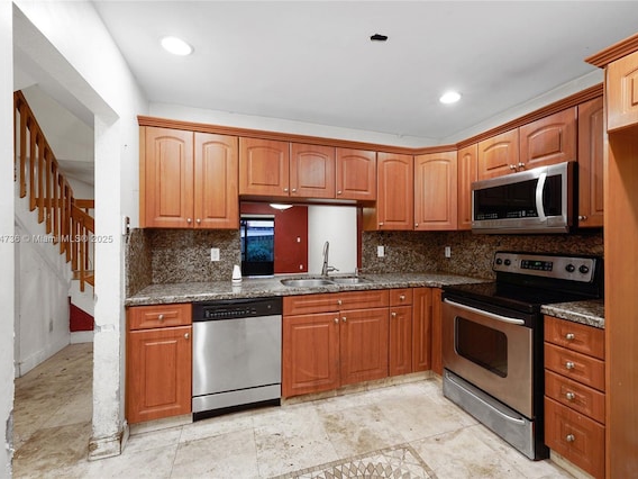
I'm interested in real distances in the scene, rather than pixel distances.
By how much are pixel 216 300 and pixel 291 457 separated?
107 centimetres

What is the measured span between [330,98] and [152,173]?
4.87 feet

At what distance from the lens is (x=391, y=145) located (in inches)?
126

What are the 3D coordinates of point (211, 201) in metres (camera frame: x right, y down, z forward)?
(-0.83, -0.29, 2.47)

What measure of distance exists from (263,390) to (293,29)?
7.66 feet

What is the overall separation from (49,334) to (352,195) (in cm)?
350

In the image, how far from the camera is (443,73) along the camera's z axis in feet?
6.97

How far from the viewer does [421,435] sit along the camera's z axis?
1.99 m

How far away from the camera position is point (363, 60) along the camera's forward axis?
6.52ft

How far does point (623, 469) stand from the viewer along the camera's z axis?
4.69 feet

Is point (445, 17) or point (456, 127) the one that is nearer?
point (445, 17)

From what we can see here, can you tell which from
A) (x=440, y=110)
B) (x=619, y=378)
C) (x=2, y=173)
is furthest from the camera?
(x=440, y=110)

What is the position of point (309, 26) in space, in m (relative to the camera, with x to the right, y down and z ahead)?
(-0.05, -1.14, 1.69)

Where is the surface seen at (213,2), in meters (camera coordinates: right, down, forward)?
(-0.51, -1.15, 1.54)

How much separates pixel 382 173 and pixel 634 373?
7.04 feet

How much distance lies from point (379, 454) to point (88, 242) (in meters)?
3.89

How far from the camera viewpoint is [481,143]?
261 cm

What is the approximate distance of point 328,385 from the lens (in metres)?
2.45

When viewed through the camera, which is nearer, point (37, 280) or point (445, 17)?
point (445, 17)

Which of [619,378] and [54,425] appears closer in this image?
[619,378]

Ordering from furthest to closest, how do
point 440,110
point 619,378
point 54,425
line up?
point 440,110 → point 54,425 → point 619,378

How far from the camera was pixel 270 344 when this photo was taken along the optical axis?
2.31m

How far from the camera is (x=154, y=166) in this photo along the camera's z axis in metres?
2.33
